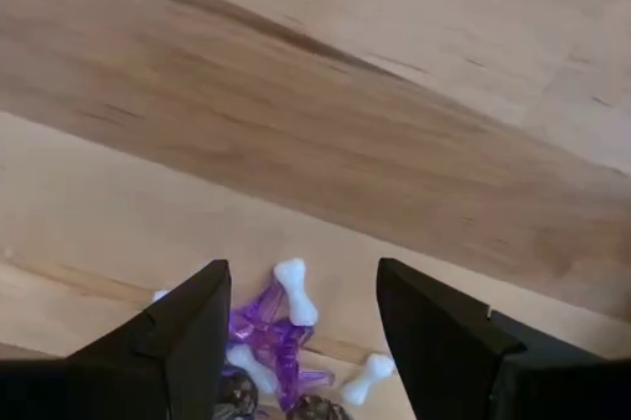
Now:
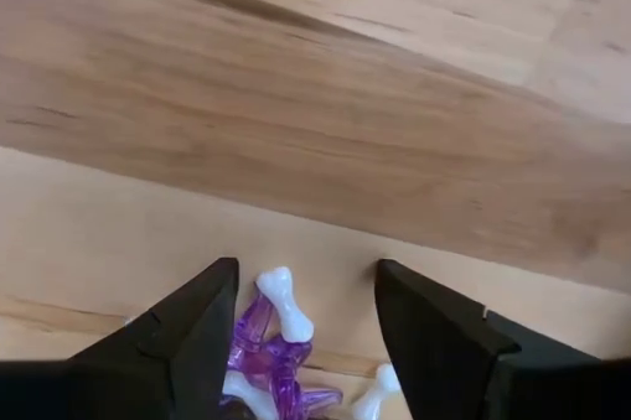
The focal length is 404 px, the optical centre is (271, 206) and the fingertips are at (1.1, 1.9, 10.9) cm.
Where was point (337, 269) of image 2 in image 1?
[345, 264]
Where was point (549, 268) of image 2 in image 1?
[530, 284]
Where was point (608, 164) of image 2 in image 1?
[587, 198]
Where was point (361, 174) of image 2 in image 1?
[374, 186]
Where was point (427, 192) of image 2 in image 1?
[428, 207]
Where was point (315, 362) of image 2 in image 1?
[314, 346]
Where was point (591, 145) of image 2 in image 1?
[574, 181]
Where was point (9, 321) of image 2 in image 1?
[54, 284]
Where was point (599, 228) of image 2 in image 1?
[574, 253]
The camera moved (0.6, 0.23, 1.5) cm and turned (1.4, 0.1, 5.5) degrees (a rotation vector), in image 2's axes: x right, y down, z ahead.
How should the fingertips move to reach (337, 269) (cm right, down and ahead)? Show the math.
In image 1: (345, 264)
Lens distortion: small, but the shift is too small to rely on once the turn is undone
Depth by eye ≈ 10.6 cm
Right of the camera = (x - centre x) * depth / focal length = (337 - 271) * 10.6 / 404 = 1.7 cm
Down from the camera = (y - centre y) * depth / focal length = (269 - 206) * 10.6 / 404 = 1.7 cm
From the fingertips = (right, down, depth) - fingertips = (1.7, 1.7, 10.6) - (1.1, 1.9, 10.9) = (0.6, -0.2, -0.3) cm
Between the fingers? yes
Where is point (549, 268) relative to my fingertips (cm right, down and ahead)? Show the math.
In image 1: (530, 284)
Lens distortion: small, but the shift is too small to rely on once the turn is undone
Depth by eye ≈ 11.0 cm
Right of the camera = (x - centre x) * depth / focal length = (549 - 271) * 11.0 / 404 = 7.6 cm
Down from the camera = (y - centre y) * depth / focal length = (268 - 206) * 11.0 / 404 = 1.7 cm
From the fingertips = (right, down, depth) - fingertips = (7.6, 1.7, 11.0) - (1.1, 1.9, 10.9) = (6.5, -0.2, 0.1) cm
Between the fingers? no
